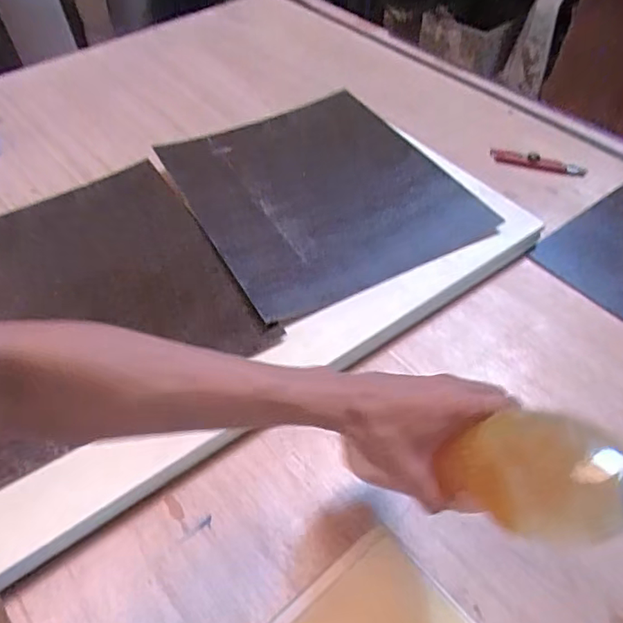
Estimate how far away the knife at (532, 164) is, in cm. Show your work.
Edge pixels: (489, 152), (586, 171)
Real size parallel to the image plane ≈ 17.9 cm
Size in the image = √((586 - 489)² + (171 - 152)²) = 99 px
Focal length ≈ 540 px
Depth = focal length · real size / size in the image = 540 · 17.9 / 99 = 97.6 cm
